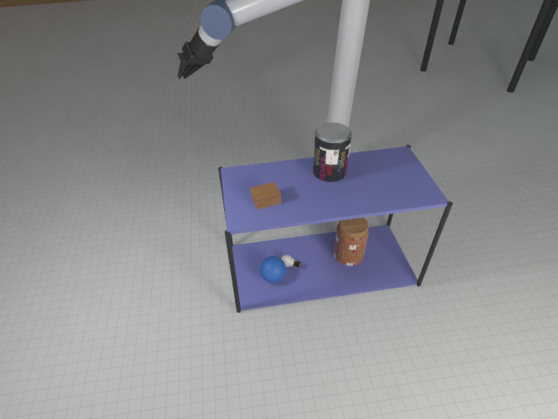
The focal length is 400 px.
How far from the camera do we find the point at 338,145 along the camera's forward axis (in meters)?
0.796

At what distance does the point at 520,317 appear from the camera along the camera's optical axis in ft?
3.081

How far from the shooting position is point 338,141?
792 millimetres

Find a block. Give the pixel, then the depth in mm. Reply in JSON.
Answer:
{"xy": [266, 195], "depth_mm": 794}

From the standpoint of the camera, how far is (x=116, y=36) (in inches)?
91.12

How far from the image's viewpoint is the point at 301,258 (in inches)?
41.74

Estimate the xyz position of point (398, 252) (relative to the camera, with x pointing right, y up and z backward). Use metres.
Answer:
(0.321, -0.115, -1.073)

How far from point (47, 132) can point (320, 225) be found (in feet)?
3.848

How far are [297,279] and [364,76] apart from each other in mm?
1213

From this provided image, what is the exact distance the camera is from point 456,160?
1378mm

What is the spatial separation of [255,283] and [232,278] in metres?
0.157

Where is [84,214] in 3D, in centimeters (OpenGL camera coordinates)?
(-60.5, -1.5, -120.5)

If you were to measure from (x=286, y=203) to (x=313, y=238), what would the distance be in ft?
1.040

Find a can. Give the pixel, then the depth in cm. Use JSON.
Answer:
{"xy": [331, 151], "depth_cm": 80.6}

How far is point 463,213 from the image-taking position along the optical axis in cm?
119.1

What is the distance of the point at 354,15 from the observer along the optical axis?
89.5 centimetres

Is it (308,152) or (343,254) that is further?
(308,152)

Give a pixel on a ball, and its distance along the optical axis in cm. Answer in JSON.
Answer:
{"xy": [272, 269], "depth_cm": 95.8}

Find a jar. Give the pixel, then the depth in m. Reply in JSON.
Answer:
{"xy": [350, 241], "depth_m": 0.970}

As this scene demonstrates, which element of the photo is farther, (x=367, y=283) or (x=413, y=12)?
(x=413, y=12)

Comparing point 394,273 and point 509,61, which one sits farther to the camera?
point 509,61
